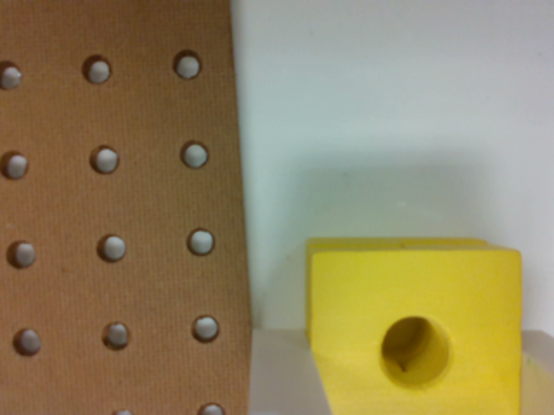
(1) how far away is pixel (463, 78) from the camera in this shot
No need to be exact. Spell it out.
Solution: One hundred fifty-four millimetres
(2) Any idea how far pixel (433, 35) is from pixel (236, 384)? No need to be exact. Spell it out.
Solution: One hundred sixteen millimetres
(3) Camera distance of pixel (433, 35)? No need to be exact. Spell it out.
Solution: One hundred fifty-four millimetres
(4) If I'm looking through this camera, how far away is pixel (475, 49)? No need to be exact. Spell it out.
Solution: One hundred fifty-four millimetres
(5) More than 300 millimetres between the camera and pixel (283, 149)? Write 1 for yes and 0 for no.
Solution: 0
